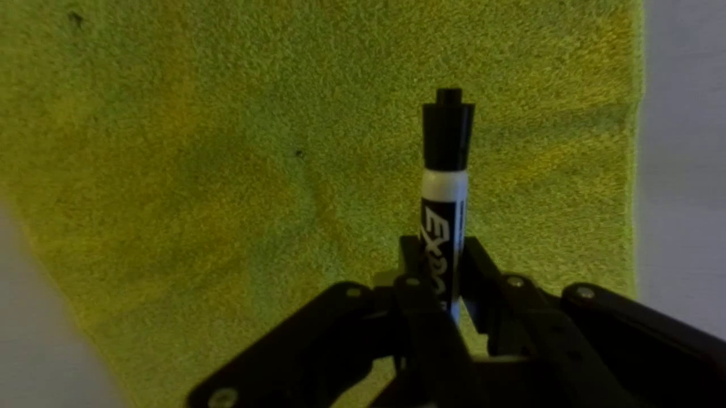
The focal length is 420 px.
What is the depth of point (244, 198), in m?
0.216
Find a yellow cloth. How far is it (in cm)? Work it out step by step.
Position in the image: (210, 136)
Endpoints: (12, 204), (630, 204)
Apparent span = 630 - 12 = 618 px
Real span ~ 32.2 cm
Depth = focal length * real span / apparent span = 420 * 32.2 / 618 = 21.9 cm
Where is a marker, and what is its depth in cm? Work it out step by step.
Position in the image: (447, 114)
Endpoints: (421, 202), (465, 205)
Apparent span = sqrt((465 - 421)**2 + (205 - 202)**2) = 44 px
Real span ~ 1.6 cm
Depth = focal length * real span / apparent span = 420 * 1.6 / 44 = 15.3 cm
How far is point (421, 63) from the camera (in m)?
0.191
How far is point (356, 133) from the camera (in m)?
0.203
